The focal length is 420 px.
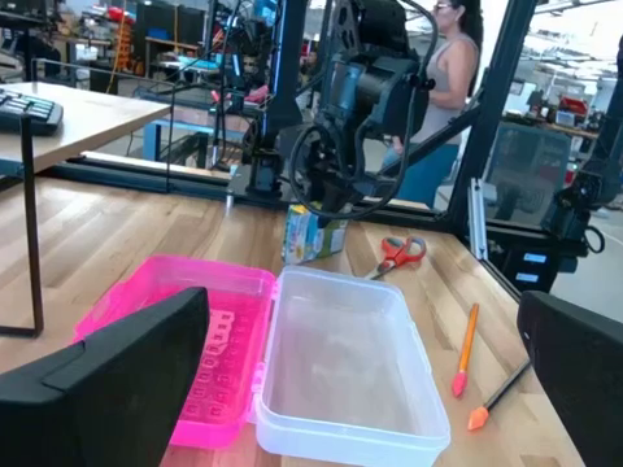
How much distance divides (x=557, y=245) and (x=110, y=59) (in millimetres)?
3728

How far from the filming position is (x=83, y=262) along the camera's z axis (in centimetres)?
46.6

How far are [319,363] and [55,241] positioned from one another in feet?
1.133

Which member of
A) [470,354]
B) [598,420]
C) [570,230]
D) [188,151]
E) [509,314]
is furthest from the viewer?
[188,151]

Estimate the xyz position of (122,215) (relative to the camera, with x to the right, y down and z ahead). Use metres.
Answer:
(-0.261, -0.024, 0.598)

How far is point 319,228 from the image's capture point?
1.822 feet

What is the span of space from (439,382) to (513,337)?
144mm

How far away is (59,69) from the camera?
3.537 meters

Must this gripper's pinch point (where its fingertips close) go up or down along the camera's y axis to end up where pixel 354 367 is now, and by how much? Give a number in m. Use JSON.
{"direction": "down", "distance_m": 0.100}

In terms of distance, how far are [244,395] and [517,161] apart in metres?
1.711

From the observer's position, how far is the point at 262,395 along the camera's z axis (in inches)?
10.92

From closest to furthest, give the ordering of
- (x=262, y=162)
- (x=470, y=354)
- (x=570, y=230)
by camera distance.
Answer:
(x=470, y=354) < (x=262, y=162) < (x=570, y=230)

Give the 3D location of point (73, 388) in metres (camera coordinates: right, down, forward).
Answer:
(-0.033, 0.022, 0.060)

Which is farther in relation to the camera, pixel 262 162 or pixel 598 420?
pixel 262 162

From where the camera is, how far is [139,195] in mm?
685

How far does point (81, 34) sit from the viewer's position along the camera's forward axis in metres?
3.453

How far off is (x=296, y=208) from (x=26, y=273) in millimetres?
297

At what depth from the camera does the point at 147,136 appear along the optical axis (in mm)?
1789

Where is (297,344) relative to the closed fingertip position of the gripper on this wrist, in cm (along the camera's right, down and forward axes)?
(-2.9, 8.3, 28.4)

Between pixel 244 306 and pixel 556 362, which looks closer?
pixel 556 362

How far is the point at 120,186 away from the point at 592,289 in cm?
289.6

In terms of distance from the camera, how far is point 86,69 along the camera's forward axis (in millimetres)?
3528

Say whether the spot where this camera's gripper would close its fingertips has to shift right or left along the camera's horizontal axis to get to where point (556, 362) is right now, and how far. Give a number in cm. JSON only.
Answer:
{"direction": "right", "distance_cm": 3.8}

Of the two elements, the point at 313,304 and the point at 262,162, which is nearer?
the point at 313,304

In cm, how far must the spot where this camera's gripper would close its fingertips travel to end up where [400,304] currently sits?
33.8

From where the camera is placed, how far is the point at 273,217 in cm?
69.1

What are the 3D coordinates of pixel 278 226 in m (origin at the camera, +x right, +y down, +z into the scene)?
(-0.050, -0.011, 0.660)
